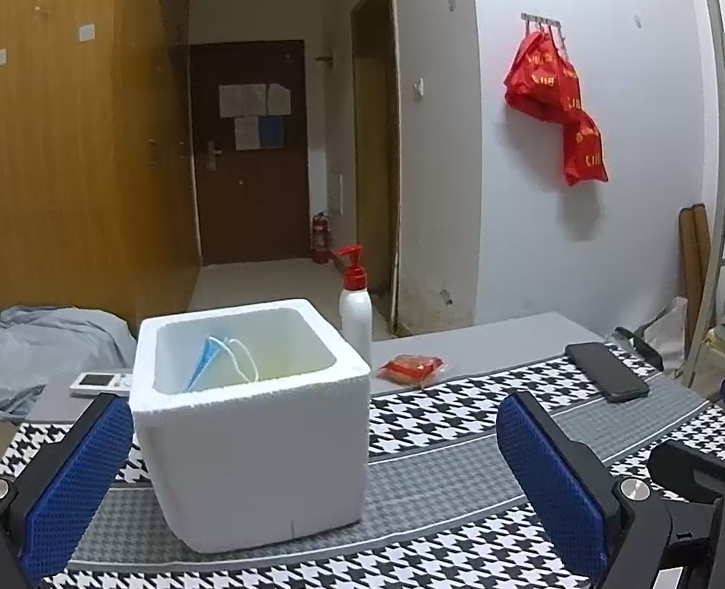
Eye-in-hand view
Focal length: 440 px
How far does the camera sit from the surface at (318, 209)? 4.10 m
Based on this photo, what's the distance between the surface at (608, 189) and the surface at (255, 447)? 1.93 m
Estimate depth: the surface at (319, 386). 0.31 m
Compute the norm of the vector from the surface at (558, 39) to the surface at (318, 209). 2.94 m
